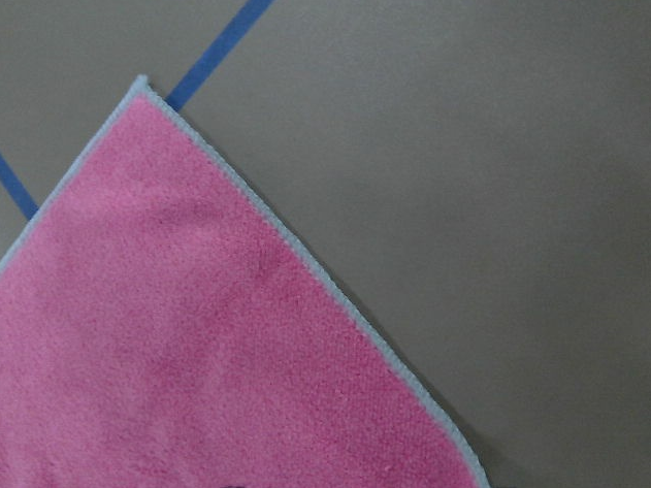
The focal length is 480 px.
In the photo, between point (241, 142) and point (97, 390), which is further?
point (97, 390)

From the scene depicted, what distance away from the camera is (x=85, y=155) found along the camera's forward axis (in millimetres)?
246

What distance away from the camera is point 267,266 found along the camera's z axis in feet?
0.70

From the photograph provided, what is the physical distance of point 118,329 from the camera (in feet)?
0.78

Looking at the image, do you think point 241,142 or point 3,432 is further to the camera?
point 3,432

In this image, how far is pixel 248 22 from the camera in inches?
8.58

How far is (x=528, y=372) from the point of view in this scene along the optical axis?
180mm

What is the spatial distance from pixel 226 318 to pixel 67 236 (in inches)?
4.00

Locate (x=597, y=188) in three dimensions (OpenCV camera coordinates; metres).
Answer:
(0.099, -0.020, 0.173)

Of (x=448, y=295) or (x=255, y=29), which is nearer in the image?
(x=448, y=295)

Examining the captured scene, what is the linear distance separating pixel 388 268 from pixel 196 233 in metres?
0.09

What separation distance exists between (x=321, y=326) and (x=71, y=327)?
0.447ft

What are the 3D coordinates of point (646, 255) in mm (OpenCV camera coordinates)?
(114, 4, 168)

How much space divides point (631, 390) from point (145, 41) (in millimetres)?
259

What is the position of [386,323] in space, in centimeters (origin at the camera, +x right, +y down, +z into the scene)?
(2.5, 3.3, 19.7)

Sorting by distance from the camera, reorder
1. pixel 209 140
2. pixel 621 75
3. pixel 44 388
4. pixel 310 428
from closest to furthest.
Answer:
1. pixel 621 75
2. pixel 310 428
3. pixel 209 140
4. pixel 44 388

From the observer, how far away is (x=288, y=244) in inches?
8.29

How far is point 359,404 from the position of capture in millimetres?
198

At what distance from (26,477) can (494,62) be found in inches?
12.16

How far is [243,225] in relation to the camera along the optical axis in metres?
0.22

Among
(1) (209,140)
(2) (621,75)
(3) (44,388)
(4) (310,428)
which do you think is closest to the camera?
(2) (621,75)

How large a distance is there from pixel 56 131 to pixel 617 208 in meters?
0.27

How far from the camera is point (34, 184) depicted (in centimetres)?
25.8
